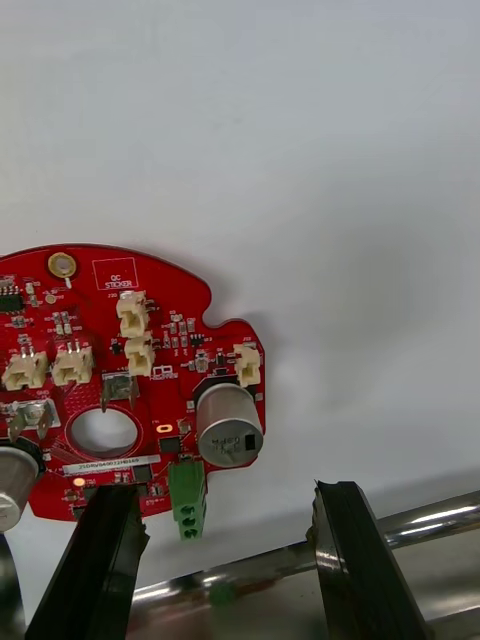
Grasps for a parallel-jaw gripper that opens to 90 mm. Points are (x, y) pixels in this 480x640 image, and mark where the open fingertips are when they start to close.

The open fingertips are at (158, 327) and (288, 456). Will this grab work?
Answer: Yes

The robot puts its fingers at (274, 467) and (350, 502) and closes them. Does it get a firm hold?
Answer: No

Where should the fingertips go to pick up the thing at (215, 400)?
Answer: [[151, 396], [295, 390]]

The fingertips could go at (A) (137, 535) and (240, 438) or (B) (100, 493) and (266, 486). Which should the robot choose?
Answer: B

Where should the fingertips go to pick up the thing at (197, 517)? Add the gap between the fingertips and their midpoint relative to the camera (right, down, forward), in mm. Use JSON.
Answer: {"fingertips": [[134, 495], [238, 482]], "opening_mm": 31, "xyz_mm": [-13, 54, 118]}

